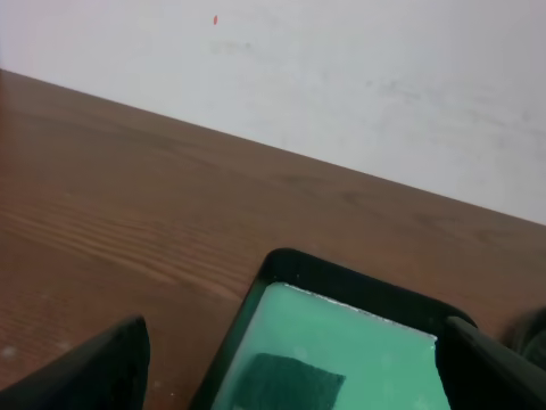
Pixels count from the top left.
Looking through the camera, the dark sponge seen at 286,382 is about 0.231 m away.
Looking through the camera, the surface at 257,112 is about 0.593 m away.
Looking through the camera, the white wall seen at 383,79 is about 0.537 m away.
